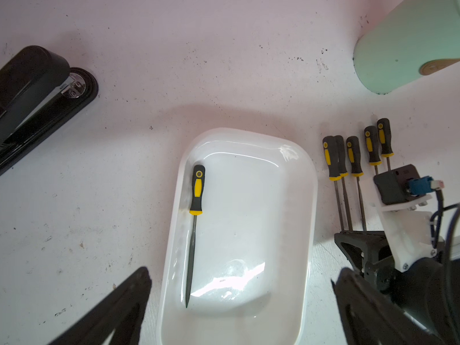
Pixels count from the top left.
**Distance from the end of the fingers to the black stapler located at (33, 82), please. Round it. Use a full sentence.**
Right now, the black stapler located at (33, 82) is 25 cm from the gripper tips.

**if the hand moves 50 cm straight ahead, does it still fall short of the mint-green cup located at (430, 34)
Yes or no?**
No.

**Does the end effector need a leftward or rightward shift to align with the mint-green cup located at (430, 34)? Use a full sentence.**
The side of the gripper that the mint-green cup located at (430, 34) is on is the right.

